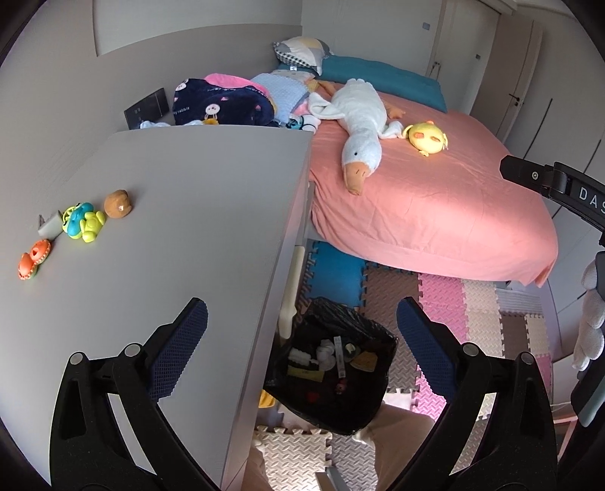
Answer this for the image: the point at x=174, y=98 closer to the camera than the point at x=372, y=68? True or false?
True

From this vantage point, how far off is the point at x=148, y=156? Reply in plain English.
0.313 meters, roughly.

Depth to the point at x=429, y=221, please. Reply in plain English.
It's 0.799 meters away.

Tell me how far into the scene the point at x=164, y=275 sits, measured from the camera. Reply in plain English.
Around 0.192 meters.

